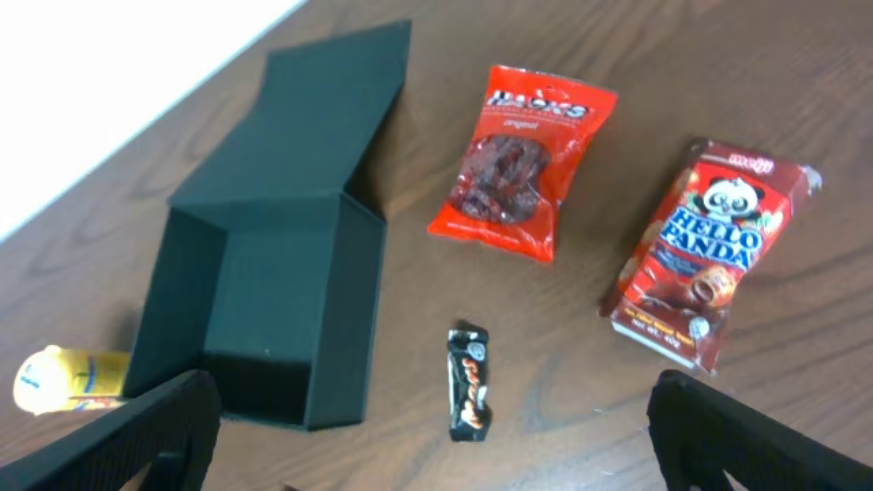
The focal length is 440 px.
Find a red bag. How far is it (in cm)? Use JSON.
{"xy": [547, 111], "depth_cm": 36.9}
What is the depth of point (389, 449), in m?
0.361
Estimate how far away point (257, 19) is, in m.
0.565
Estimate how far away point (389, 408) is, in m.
0.370
